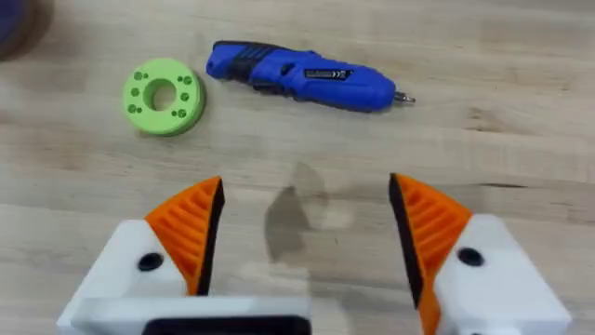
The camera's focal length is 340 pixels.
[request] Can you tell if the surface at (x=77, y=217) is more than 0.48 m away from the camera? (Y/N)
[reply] N
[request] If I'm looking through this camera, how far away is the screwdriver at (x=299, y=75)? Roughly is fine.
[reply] Roughly 0.35 m from the viewpoint.
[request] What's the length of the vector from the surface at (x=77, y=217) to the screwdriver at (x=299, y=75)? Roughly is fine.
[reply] About 0.30 m apart.
